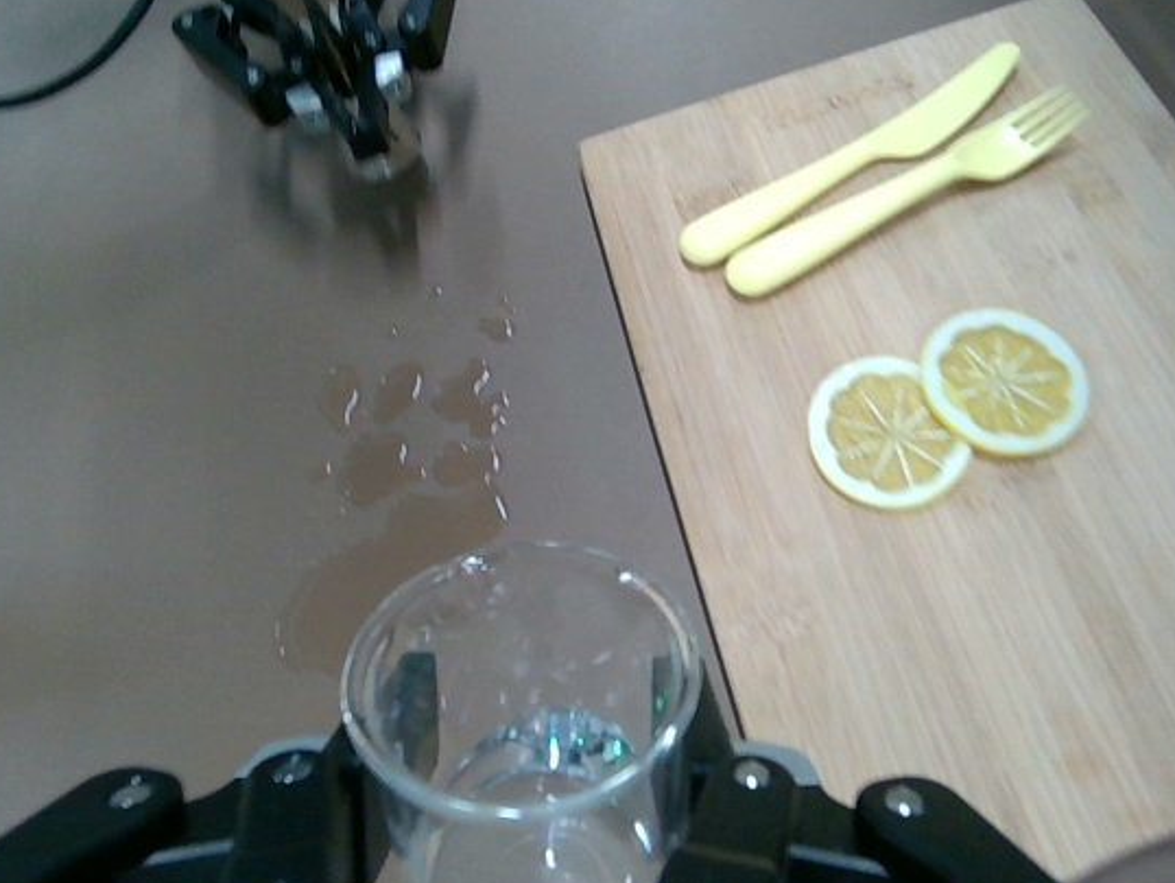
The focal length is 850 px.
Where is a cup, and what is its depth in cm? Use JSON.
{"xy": [523, 709], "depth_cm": 19.1}
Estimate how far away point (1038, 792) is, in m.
0.253
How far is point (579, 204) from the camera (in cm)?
40.3
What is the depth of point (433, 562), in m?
0.339
